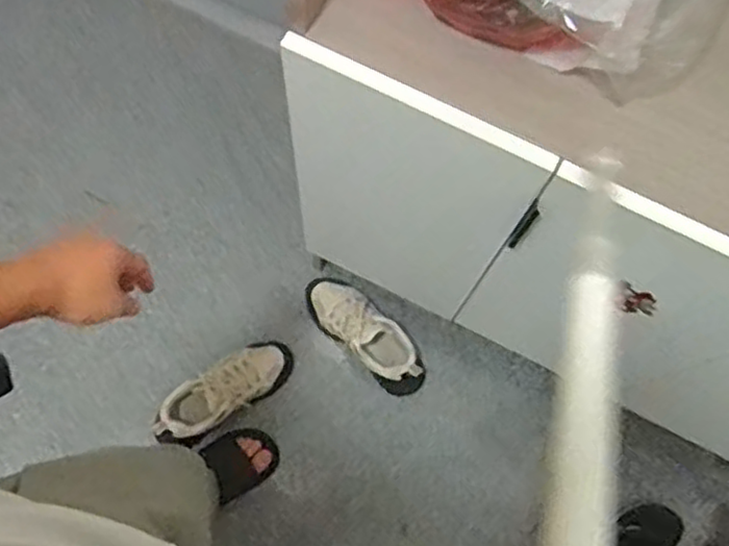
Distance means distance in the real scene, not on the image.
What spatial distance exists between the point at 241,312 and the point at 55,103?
2.200 ft

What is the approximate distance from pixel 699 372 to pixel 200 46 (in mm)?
1255

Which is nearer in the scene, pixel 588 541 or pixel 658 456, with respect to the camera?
pixel 588 541

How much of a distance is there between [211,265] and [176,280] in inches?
3.18

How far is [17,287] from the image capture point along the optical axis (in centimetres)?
50.5

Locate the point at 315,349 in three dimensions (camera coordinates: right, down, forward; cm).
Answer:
(-9.8, 15.1, 144.0)

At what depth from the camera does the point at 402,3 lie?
80.7 cm

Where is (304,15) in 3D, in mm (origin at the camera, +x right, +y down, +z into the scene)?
(-58, -250, 707)

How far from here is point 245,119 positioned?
1.564m

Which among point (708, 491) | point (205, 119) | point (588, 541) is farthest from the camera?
point (205, 119)

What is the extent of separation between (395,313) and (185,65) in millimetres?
745

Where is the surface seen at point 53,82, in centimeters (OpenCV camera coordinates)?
(-70.9, -43.3, 166.1)

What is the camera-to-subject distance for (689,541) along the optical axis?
1.355 meters

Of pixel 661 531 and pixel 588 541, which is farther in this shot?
pixel 661 531

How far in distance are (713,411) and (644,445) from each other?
0.474 ft

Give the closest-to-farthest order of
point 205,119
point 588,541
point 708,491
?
point 588,541 → point 708,491 → point 205,119

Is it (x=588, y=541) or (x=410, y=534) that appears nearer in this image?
(x=588, y=541)

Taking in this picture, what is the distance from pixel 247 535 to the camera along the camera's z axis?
135.5 centimetres

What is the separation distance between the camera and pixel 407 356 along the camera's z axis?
133.2 cm

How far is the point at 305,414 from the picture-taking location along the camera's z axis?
4.652 feet

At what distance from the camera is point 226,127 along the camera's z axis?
5.173 feet

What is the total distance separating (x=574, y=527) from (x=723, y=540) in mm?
1124

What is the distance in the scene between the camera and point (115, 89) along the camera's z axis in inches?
65.30
